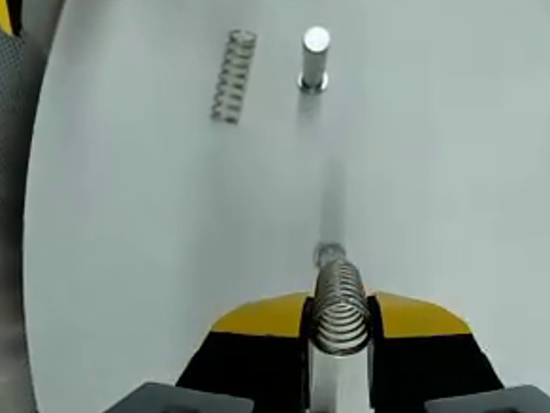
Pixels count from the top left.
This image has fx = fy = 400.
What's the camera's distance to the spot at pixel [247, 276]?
21.4 cm
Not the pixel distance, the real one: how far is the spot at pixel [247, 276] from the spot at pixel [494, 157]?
15.5 cm
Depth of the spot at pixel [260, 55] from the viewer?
21.7 cm
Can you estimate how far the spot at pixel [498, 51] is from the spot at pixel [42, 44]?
31.6 cm
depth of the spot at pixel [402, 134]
21.0 cm
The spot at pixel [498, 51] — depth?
20.7 cm
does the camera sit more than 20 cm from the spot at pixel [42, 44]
Yes
